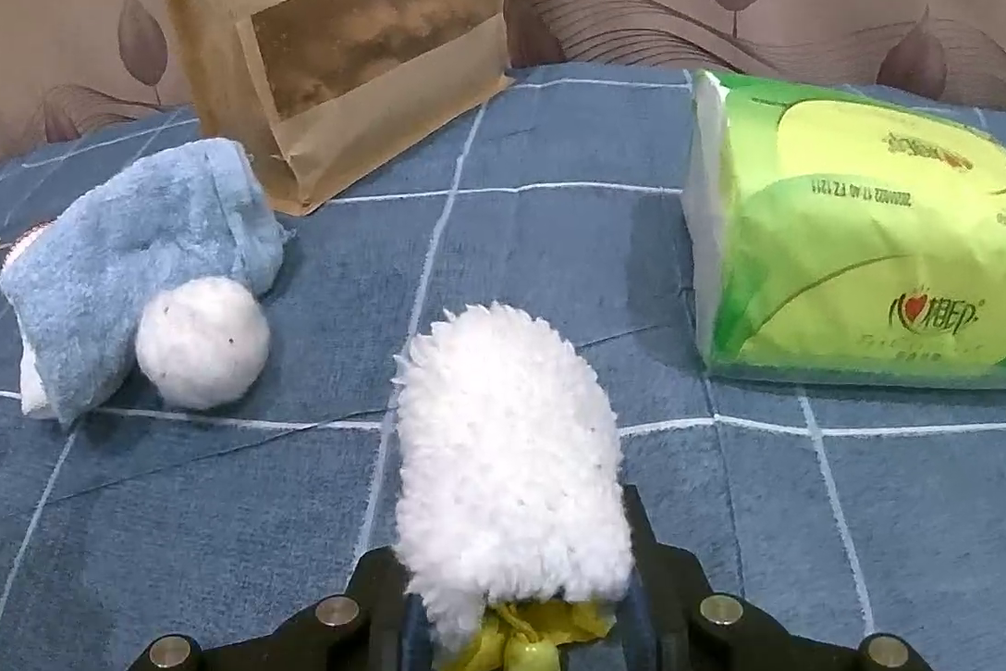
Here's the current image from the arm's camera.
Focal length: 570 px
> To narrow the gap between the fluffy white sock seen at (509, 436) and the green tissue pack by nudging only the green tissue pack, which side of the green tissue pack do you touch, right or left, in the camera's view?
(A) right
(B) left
A
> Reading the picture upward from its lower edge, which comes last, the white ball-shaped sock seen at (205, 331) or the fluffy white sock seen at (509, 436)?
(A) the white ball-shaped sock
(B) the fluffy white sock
A
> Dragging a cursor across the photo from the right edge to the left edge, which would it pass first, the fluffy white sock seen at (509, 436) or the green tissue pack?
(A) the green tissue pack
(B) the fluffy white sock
A
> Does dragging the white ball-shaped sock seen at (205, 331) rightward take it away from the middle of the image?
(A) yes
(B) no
B
